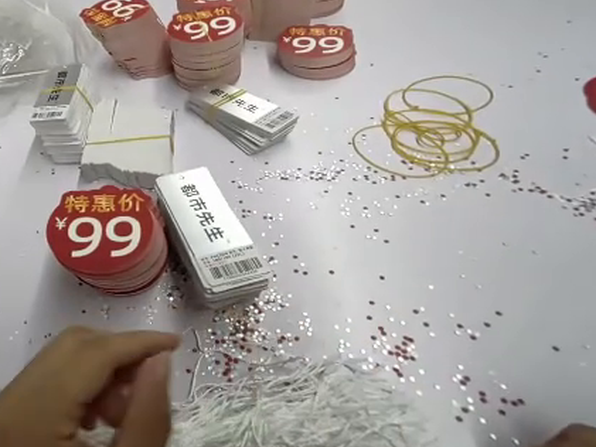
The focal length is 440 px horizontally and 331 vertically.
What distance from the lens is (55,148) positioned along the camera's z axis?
0.34 metres

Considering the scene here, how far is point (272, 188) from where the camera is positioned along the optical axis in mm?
370

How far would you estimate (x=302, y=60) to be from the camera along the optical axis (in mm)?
412

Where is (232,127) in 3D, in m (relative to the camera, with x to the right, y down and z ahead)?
(-0.045, -0.102, 0.383)

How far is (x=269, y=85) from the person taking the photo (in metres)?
0.43

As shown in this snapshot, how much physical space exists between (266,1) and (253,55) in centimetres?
7.2

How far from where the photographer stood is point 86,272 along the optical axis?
249 millimetres

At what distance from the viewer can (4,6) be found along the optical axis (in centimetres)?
32.5

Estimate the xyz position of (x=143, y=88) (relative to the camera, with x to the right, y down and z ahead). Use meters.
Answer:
(-0.136, -0.171, 0.415)

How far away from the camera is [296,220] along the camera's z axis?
360mm

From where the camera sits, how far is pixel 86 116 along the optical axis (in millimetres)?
342

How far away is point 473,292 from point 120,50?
35.4 centimetres

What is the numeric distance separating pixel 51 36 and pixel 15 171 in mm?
215

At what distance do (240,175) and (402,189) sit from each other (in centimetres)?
11.0

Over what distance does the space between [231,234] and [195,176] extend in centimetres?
5.1

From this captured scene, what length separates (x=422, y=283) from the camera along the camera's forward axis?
35.1 centimetres

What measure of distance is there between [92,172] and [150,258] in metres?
0.13

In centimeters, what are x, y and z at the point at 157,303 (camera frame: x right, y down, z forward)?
(-8.9, 7.4, 31.7)
